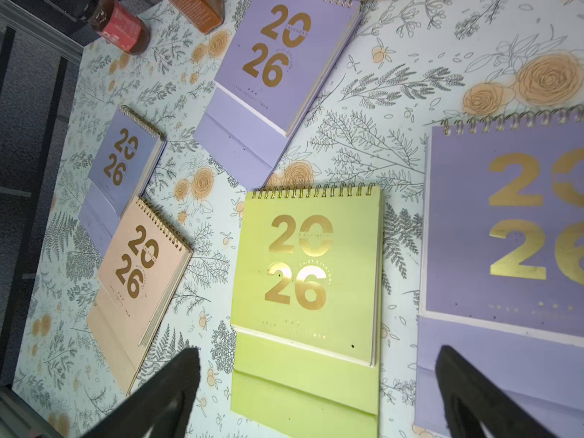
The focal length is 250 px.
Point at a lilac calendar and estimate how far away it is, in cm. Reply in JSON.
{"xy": [542, 198], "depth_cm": 17.0}
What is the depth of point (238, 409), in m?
0.248
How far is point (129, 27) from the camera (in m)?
0.418
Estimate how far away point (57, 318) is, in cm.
44.7
